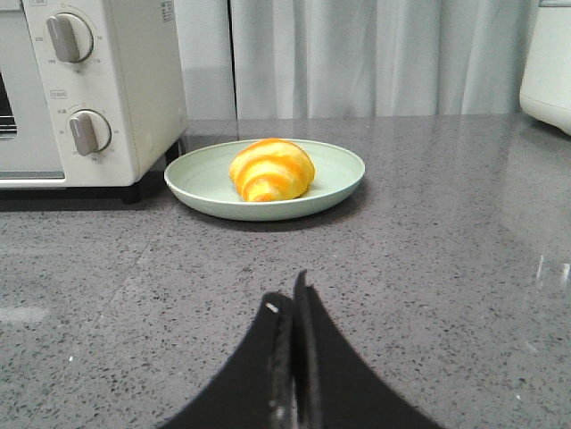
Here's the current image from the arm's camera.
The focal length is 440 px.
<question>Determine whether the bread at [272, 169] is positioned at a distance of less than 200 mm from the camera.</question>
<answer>no</answer>
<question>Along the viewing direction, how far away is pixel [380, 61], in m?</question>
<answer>0.709 m</answer>
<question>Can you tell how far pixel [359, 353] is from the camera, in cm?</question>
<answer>23.4 cm</answer>
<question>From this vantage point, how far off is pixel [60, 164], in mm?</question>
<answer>395 mm</answer>
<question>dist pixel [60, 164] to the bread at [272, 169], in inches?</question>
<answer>7.4 in</answer>
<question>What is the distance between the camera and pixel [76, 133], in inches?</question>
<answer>14.1 in</answer>
